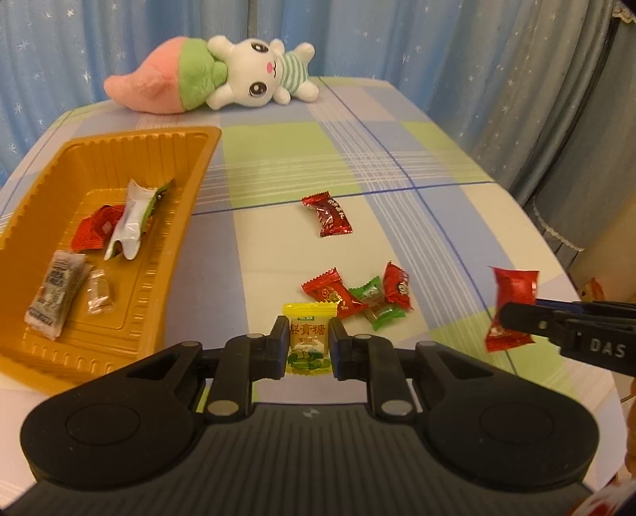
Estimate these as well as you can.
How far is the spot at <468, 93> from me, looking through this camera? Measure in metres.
Somewhere near 0.69 metres.

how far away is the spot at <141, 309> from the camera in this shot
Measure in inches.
Looks like 9 inches.

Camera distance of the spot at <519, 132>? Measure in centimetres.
I'd say 90 centimetres.

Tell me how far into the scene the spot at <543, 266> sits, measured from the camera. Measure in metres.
About 0.29 metres.

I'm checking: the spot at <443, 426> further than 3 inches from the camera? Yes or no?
No

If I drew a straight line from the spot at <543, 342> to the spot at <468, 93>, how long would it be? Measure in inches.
That's roughly 30 inches.

